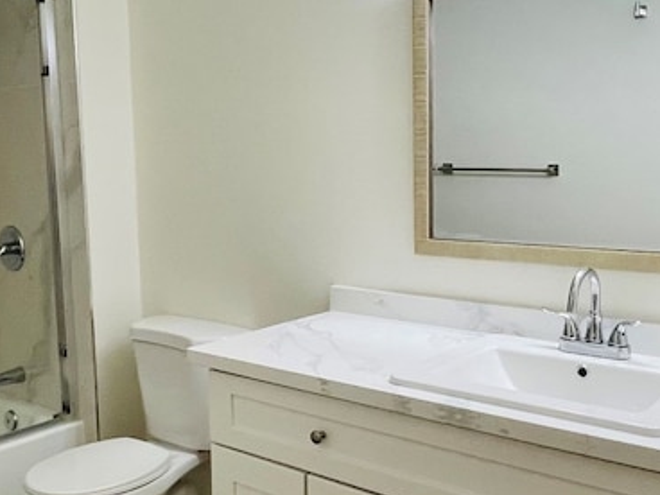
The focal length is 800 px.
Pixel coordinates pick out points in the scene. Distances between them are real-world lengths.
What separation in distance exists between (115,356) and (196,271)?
43 cm

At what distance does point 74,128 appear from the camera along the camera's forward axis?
2623mm

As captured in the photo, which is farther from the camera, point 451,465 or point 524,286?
point 524,286

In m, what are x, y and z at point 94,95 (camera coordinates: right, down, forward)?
(-0.77, -0.49, 2.64)

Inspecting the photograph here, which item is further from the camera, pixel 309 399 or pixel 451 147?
pixel 451 147

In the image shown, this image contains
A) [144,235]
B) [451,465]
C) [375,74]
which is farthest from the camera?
[144,235]

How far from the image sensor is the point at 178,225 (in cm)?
266

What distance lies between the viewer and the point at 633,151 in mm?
1739

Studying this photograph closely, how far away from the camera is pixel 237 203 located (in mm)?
2473

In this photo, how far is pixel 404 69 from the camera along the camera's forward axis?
2060 mm

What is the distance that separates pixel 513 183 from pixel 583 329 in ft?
1.28

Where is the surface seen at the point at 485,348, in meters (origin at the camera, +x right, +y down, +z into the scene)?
(0.35, 0.23, 1.78)

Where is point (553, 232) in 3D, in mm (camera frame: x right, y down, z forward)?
(514, -34, 1852)

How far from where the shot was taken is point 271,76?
2342mm

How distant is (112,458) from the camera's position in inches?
89.3

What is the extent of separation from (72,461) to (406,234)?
114cm

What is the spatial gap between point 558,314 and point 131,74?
1670mm

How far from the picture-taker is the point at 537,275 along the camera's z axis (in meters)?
1.89

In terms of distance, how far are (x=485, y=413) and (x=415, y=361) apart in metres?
0.34

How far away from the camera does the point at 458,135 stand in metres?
1.99

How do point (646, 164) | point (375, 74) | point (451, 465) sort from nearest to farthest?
1. point (451, 465)
2. point (646, 164)
3. point (375, 74)

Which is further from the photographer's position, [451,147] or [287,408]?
[451,147]

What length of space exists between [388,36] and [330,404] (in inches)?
39.0
